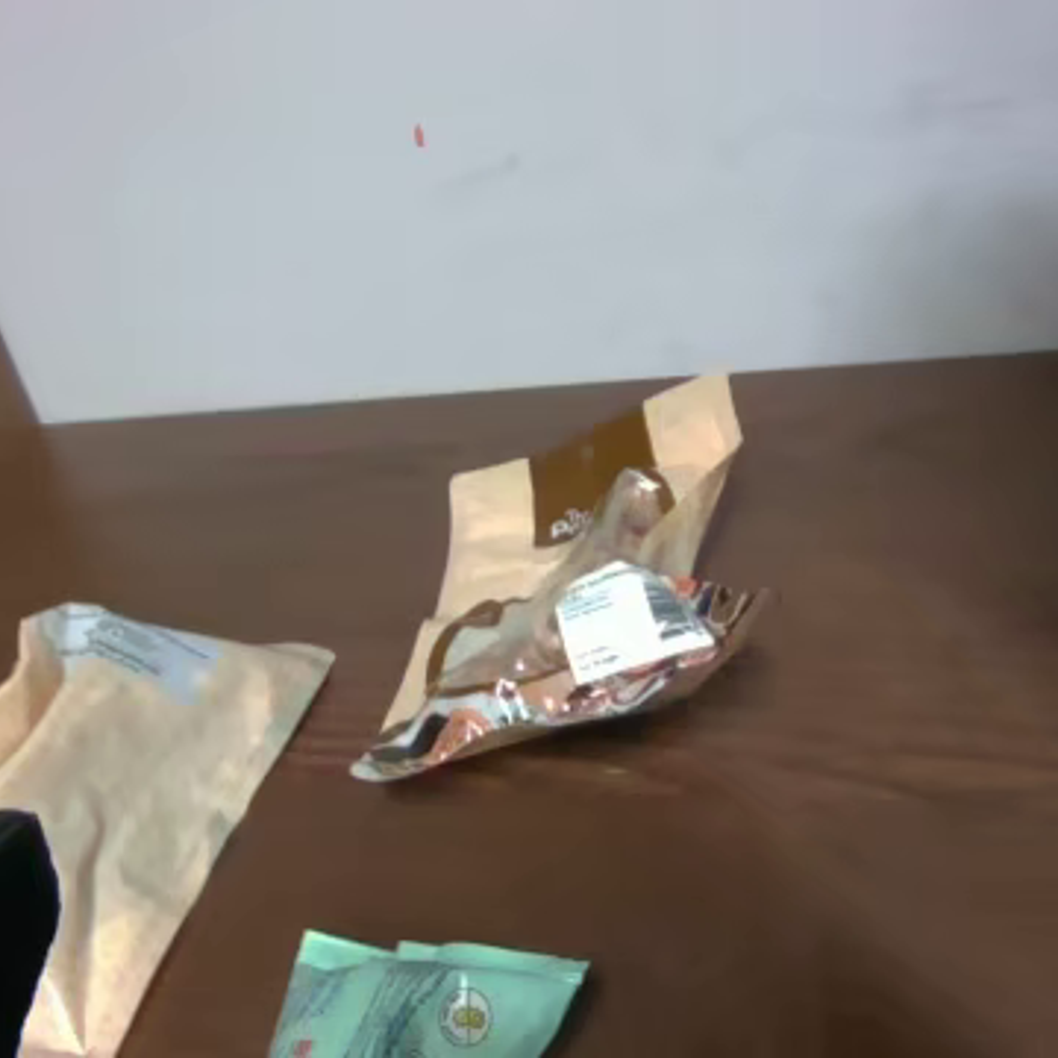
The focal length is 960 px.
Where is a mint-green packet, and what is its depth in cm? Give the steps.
Pixel: (424, 1000)
Endpoints: (289, 994), (574, 994)
Size in the image = 574 − 289 = 285 px
Real size ≈ 7.6 cm
Distance = focal length × real size ÷ size in the image = 960 × 7.6 ÷ 285 = 25.6 cm
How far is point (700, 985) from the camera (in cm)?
26.4
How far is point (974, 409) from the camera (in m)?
0.52
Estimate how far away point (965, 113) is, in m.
0.51
